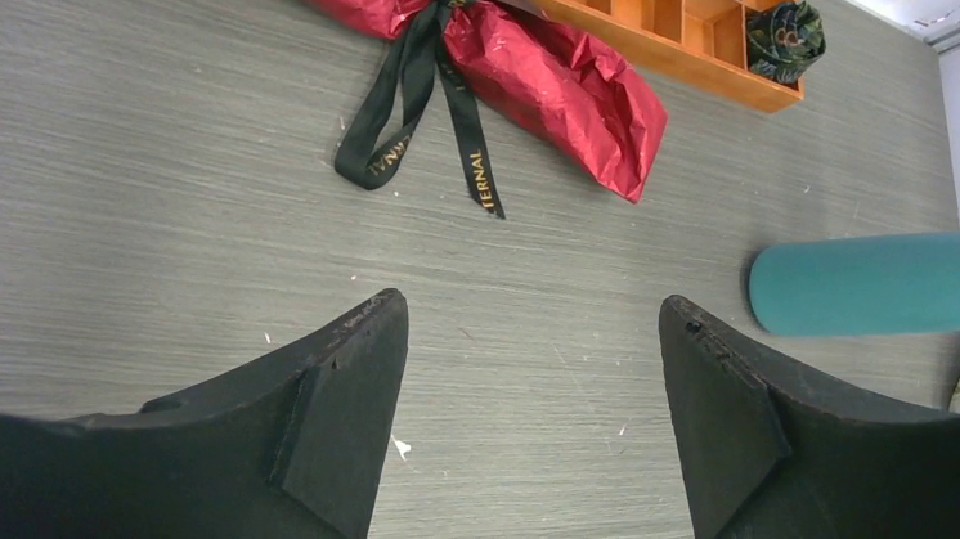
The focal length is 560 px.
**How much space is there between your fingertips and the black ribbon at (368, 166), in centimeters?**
30.5 cm, roughly.

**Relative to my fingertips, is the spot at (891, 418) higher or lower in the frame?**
The spot at (891, 418) is lower in the frame.

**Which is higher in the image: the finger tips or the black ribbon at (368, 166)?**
The black ribbon at (368, 166) is higher in the image.

